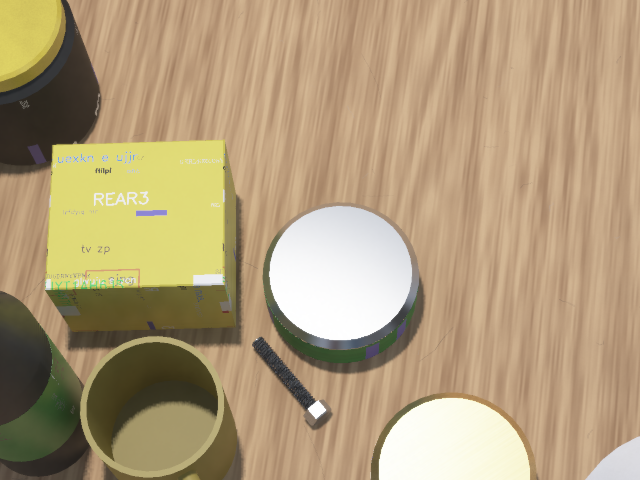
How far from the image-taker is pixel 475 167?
30.53 inches

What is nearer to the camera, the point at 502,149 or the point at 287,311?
the point at 287,311

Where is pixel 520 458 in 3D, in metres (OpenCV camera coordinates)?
(0.102, 0.112, 0.678)

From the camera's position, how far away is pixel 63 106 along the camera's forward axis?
2.420 ft

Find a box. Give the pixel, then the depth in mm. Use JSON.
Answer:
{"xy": [142, 236], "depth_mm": 685}

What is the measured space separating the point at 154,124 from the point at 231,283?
12.6cm

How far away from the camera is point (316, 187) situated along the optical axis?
0.773 meters

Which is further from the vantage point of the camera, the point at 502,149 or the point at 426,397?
the point at 502,149

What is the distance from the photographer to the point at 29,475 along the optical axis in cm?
71.4

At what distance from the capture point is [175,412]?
28.45 inches

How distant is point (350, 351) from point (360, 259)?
0.050 metres

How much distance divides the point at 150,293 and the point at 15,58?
0.464 ft

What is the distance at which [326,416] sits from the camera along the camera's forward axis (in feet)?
2.366

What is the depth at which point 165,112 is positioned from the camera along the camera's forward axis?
793 mm

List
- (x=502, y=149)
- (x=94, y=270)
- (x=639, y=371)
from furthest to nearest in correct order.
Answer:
(x=502, y=149) → (x=639, y=371) → (x=94, y=270)

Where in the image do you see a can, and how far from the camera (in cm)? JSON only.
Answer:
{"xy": [341, 282], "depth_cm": 71.5}

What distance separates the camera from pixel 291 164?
0.779 meters

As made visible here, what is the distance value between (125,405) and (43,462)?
0.189 ft

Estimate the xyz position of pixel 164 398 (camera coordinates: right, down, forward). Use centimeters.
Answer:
(-8.5, 8.7, 72.5)
